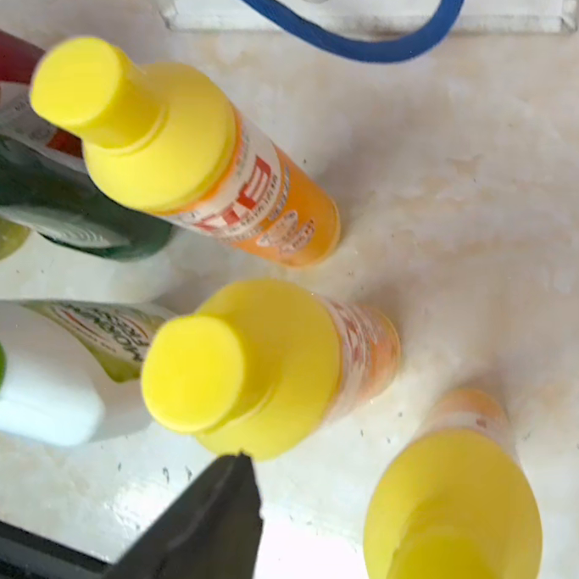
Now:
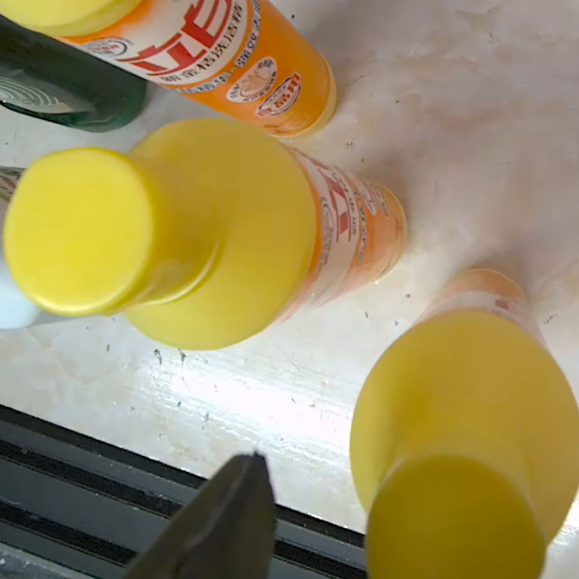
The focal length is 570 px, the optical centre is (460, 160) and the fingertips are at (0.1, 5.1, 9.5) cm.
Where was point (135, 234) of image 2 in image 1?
[232, 374]
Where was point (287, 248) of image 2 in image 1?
[320, 379]
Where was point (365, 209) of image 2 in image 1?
[370, 340]
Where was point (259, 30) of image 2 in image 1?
[288, 191]
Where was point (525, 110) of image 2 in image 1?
[504, 244]
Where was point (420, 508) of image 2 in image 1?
[420, 577]
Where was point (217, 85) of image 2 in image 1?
[251, 235]
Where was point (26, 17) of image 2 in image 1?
[131, 201]
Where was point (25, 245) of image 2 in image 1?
[157, 382]
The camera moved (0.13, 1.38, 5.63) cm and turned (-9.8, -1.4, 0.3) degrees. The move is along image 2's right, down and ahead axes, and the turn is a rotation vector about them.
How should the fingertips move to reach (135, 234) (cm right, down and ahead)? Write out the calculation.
Match in image 1: (232, 374)
Lens distortion: small
Corrected for the turn = (232, 374) rotated by (9.8, 1.4, -0.3) degrees = (259, 268)
Shift in x = 259 - 135 = 124 px
Pixels from centre = 259 - 460 = -201 px
Depth = (focal length * move right - pixels from centre * move ahead) / shift = (570 * 0.13 - (-201) * 5.63) / 124 = (74.1 - (-1131.63)) / 124 = 1205.73 / 124 = 9.7 cm
Right of the camera = (x - centre x) * depth / focal length = (135 - 460) * 9.7 / 570 = -5.5 cm
Down from the camera = (y - centre y) * depth / focal length = (234 - 160) * 9.7 / 570 = 1.3 cm
Offset = (right, down, depth) - fingertips = (-5.5, 1.3, 9.7) - (0.1, 5.1, 9.5) = (-5.6, -3.8, 0.2) cm
Between the fingers? no
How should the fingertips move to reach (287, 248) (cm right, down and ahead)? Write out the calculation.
Match in image 1: (320, 379)
Lens distortion: small
Corrected for the turn = (320, 379) rotated by (9.8, 1.4, -0.3) degrees = (342, 273)
Shift in x = 342 - 287 = 55 px
Pixels from centre = 342 - 460 = -118 px
Depth = (focal length * move right - pixels from centre * move ahead) / shift = (570 * 0.13 - (-118) * 5.63) / 55 = (74.1 - (-664.34)) / 55 = 738.44 / 55 = 13.4 cm
Right of the camera ~ -4.0 cm
Down from the camera ~ 1.9 cm
Offset = (right, down, depth) - fingertips = (-4.0, 1.9, 13.4) - (0.1, 5.1, 9.5) = (-4.1, -3.2, 3.9) cm
Between the fingers? no
